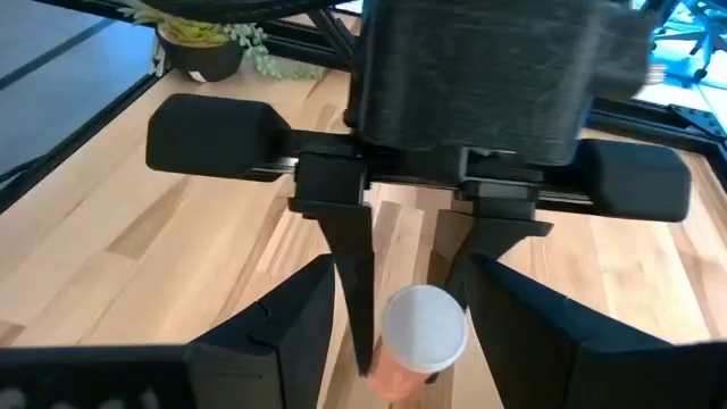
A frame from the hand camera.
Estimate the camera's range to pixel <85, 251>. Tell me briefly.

Depth: 30 centimeters.

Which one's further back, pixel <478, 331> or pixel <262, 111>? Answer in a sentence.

That's pixel <262, 111>.

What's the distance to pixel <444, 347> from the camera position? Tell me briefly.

Close to 10 centimeters.

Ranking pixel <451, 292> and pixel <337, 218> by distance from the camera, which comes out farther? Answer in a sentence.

I'd go with pixel <451, 292>.

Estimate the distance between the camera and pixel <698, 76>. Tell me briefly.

About 249 centimeters.

